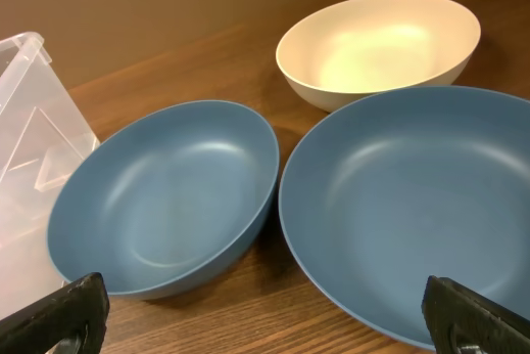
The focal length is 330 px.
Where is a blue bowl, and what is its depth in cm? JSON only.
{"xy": [159, 212], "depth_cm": 31.1}
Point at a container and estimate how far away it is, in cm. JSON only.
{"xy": [23, 139], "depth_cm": 27.9}
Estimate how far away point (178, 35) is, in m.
0.554
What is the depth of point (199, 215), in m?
0.296
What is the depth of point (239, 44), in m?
0.510
